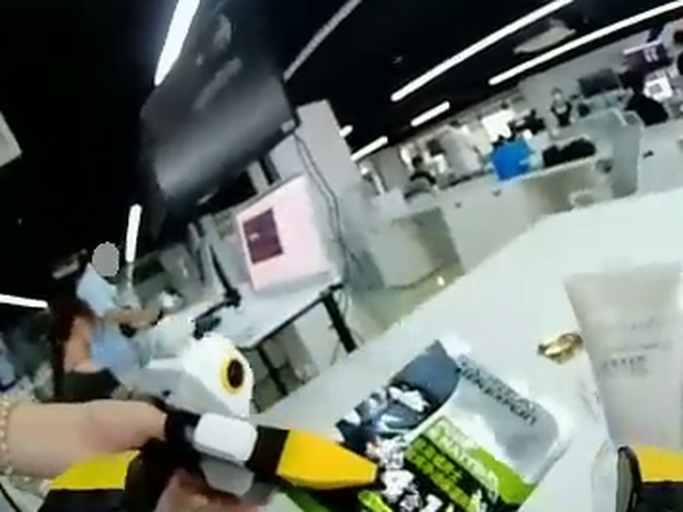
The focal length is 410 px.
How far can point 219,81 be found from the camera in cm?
78.2

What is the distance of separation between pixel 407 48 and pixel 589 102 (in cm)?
234.5

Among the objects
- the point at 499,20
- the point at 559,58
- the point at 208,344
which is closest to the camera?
the point at 208,344

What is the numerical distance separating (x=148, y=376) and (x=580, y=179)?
287.2 centimetres

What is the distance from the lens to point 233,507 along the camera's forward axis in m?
0.209

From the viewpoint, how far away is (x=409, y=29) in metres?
3.778

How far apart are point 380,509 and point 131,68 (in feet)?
10.864

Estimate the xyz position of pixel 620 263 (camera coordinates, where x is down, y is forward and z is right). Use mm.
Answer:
(7, 579, 475)

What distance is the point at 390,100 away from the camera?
5.381 meters

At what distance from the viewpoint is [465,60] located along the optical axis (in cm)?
469.5

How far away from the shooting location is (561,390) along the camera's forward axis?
0.368 metres

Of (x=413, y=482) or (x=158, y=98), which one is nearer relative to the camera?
(x=413, y=482)

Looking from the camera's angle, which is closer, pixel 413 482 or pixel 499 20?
pixel 413 482

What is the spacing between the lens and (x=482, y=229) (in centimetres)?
294.6

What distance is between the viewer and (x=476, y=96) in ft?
17.293

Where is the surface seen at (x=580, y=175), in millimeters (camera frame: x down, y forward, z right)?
(-581, 2416, 1621)

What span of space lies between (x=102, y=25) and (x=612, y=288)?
2.949 m

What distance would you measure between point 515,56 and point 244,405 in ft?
19.021

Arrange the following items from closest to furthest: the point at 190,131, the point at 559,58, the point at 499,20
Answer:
1. the point at 190,131
2. the point at 499,20
3. the point at 559,58

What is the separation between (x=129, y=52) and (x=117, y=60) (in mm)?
108

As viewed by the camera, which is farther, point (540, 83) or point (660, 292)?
point (540, 83)

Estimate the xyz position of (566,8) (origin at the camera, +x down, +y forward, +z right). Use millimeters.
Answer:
(-3081, 3711, 2620)

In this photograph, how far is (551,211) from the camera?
2595mm
